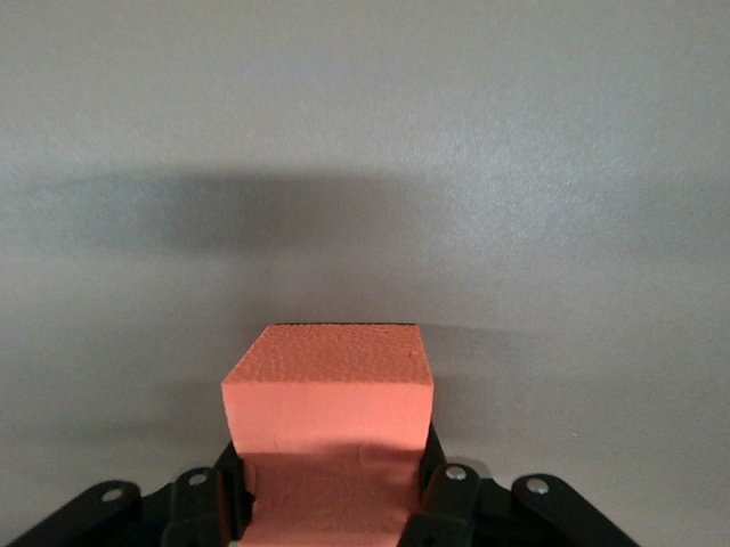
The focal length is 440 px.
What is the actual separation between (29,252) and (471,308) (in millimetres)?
178

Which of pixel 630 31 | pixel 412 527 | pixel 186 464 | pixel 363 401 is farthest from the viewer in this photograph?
pixel 186 464

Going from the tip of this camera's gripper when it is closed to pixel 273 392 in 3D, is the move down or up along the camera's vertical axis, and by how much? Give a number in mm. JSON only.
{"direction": "up", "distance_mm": 27}

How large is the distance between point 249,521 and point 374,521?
39mm

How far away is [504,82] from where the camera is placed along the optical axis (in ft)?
0.530

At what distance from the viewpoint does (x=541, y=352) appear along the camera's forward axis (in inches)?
6.91

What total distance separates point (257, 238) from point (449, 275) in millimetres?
76

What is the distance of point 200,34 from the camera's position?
0.162 meters

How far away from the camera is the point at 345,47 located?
0.161 m

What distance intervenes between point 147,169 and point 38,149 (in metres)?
0.044

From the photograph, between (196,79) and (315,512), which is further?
(196,79)

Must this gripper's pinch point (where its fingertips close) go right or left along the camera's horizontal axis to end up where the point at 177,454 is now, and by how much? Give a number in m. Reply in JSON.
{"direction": "left", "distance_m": 0.070}

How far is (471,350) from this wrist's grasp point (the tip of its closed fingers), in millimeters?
61

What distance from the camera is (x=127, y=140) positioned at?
0.552 ft

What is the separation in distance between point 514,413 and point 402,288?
6.9cm

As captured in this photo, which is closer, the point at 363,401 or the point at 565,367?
the point at 363,401

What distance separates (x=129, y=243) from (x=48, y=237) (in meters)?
0.033

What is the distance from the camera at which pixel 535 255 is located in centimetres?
17.0

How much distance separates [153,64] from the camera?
16.4 centimetres

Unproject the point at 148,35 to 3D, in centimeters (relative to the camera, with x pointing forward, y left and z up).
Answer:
(16.3, 8.2, 8.9)

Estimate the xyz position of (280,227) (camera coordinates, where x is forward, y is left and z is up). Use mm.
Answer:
(171, 34, 19)

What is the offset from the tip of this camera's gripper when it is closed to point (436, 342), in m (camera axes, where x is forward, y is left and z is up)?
(0.012, -0.038, 0.033)

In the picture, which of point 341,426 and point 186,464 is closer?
point 341,426

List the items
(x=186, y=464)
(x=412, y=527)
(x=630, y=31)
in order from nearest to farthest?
(x=412, y=527)
(x=630, y=31)
(x=186, y=464)

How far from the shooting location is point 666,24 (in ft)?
0.515

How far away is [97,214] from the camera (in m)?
0.172

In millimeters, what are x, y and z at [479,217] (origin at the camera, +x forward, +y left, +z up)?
(169, -43, 22)
